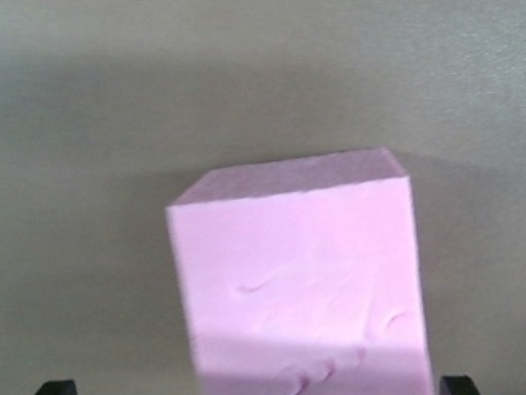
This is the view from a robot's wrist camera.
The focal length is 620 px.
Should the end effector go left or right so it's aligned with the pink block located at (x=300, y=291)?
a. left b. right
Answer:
b
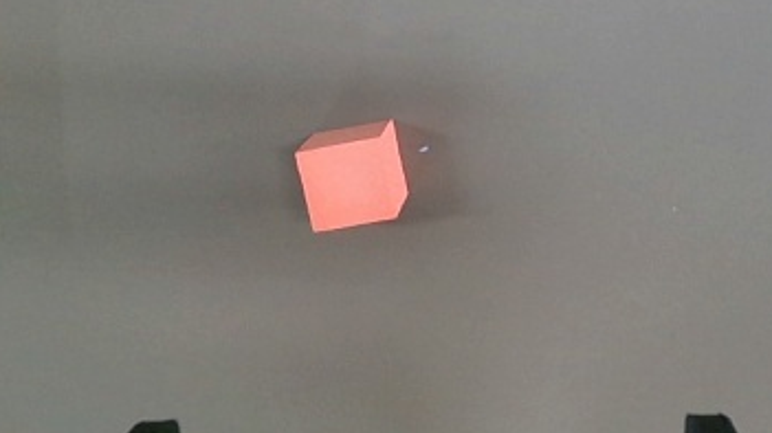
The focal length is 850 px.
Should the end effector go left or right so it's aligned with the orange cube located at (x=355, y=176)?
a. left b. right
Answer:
a
